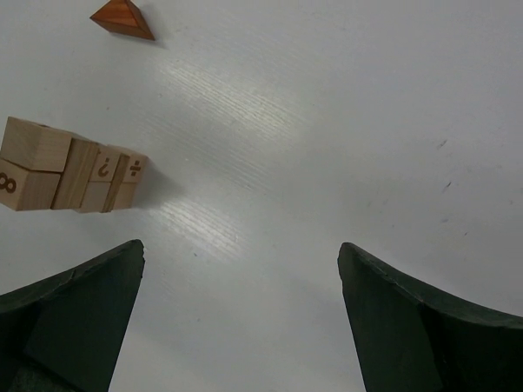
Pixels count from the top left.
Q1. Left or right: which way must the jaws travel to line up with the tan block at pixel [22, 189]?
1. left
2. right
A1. 1

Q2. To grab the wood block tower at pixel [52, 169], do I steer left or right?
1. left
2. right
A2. 1

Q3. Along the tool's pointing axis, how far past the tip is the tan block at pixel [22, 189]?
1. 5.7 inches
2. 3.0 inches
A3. 2

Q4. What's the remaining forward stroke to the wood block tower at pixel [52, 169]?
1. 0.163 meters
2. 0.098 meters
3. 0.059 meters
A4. 2

